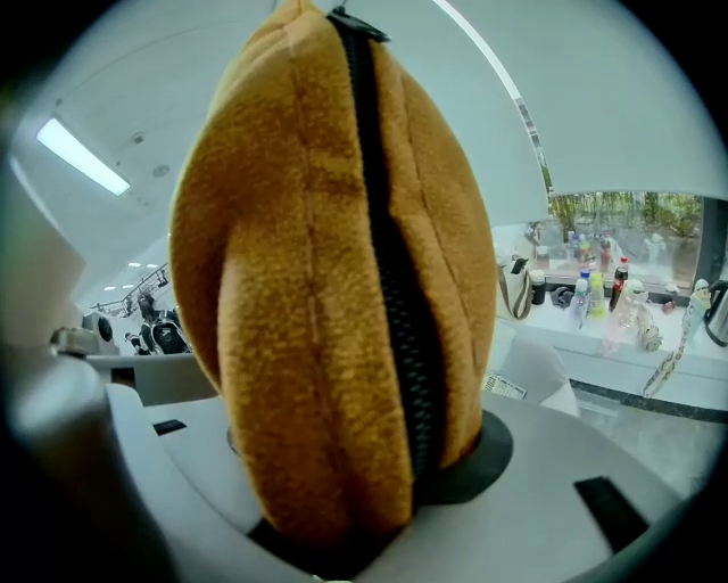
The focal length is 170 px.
Tell me which of the spot at pixel (x=488, y=388) and the spot at pixel (x=516, y=297) is more distant from the lens.
Answer:
the spot at pixel (x=516, y=297)
distance from camera to the spot at pixel (x=486, y=205)?
Answer:
around 660mm
What's the camera's distance to the spot at pixel (x=502, y=280)?
Answer:
around 601mm
How much distance separates the camera from the spot at pixel (x=510, y=230)?
Answer:
around 835mm
Between the spot at pixel (x=487, y=375) and the spot at pixel (x=501, y=210), which is at greater depth?
Answer:
the spot at pixel (x=501, y=210)
